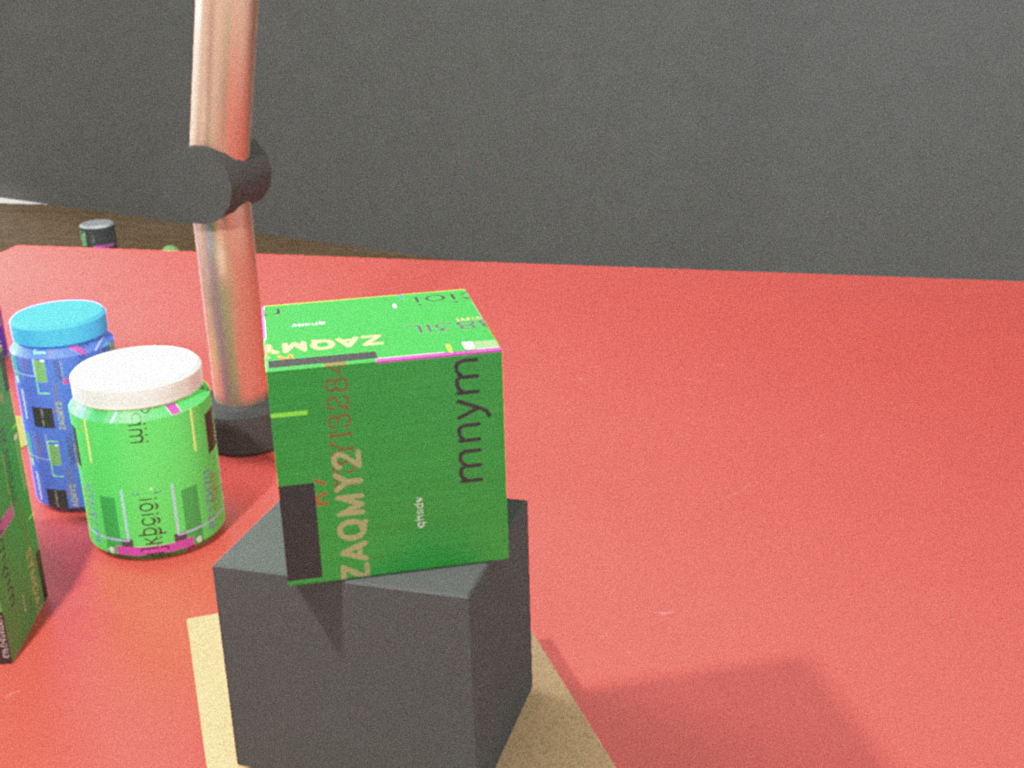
Operator: What's the depth of the box at (386, 435) in this frame?
Robot: 423 mm
Operator: The spot at (775, 709): how much farther than the spot at (393, 606)?
Robot: 169 mm
Operator: What's the depth to the jar at (146, 451)?
Robot: 731 mm
Operator: How far does the spot at (664, 374) sit from the box at (386, 435)?
Robot: 631 mm
